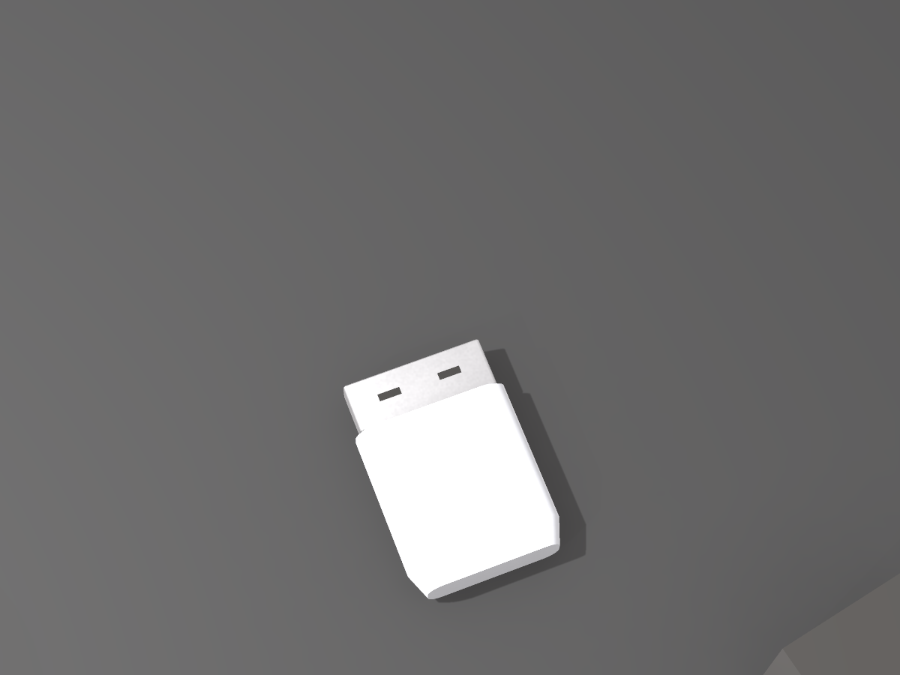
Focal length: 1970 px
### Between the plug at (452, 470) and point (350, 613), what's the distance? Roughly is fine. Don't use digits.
four centimetres

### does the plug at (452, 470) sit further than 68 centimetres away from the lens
no

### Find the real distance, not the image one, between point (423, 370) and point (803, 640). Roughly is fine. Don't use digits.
eleven centimetres

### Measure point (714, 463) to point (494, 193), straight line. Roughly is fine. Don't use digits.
eight centimetres

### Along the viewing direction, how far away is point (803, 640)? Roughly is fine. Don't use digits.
thirty-eight centimetres

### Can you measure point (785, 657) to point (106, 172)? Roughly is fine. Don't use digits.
twenty centimetres

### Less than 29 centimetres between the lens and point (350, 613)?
no

